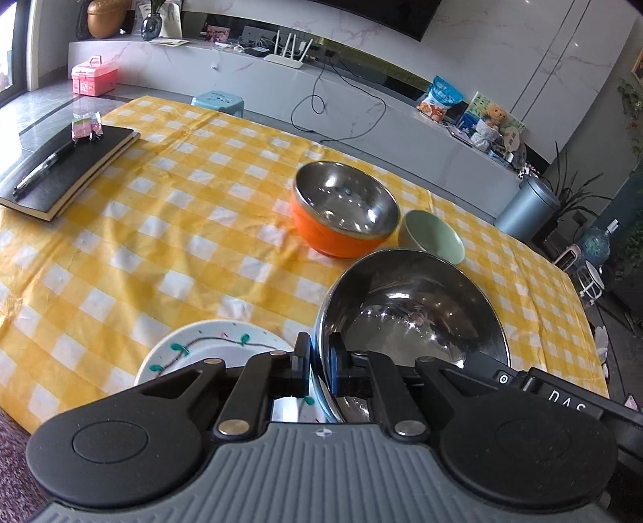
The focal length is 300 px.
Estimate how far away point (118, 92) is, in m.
1.159
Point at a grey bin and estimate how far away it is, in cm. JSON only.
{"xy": [526, 209], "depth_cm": 127.8}
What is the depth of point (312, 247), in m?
0.335
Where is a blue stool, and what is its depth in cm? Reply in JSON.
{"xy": [220, 102], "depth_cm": 103.4}
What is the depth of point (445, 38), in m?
1.092
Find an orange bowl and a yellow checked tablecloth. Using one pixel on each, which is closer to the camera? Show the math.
Orange bowl: at (342, 209), depth ≈ 33.5 cm
Yellow checked tablecloth: at (160, 241), depth ≈ 27.0 cm
Comparison: 27.0 < 33.5
Closer to the camera: yellow checked tablecloth
